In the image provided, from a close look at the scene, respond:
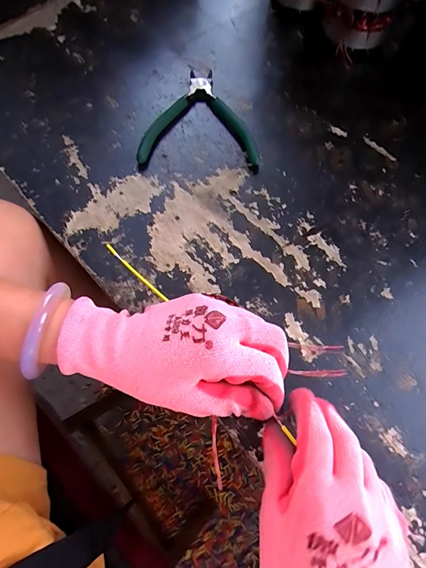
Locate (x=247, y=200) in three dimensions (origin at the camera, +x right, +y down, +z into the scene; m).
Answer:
(0.036, -0.088, 0.356)

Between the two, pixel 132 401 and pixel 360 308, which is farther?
pixel 132 401

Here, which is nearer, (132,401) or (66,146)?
(66,146)

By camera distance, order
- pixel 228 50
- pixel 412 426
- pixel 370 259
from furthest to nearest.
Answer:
pixel 228 50 > pixel 370 259 > pixel 412 426

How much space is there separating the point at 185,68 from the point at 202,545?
877mm

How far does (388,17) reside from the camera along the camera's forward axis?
0.404m

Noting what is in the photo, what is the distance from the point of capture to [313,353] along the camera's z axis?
299 millimetres

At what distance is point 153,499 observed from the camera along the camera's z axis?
2.441 feet

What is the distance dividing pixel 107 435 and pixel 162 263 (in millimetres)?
628

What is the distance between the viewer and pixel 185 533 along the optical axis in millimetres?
663

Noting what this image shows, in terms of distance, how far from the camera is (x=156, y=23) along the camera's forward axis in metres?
0.444

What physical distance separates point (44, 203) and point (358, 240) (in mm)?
327

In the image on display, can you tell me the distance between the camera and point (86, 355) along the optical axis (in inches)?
8.55

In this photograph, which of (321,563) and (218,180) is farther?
(218,180)

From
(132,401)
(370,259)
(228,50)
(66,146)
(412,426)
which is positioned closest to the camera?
(412,426)

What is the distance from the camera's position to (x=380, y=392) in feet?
0.945

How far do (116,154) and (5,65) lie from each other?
21.0cm

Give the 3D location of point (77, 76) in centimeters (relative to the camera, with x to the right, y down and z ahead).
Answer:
(-16.5, -25.4, 41.0)

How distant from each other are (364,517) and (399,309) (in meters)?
0.195

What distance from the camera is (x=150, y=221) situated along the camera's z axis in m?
0.344

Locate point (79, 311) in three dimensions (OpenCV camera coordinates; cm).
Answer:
(-9.0, 1.9, 22.7)

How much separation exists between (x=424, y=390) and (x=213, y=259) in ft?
0.720

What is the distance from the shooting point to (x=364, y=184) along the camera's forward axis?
1.197 ft
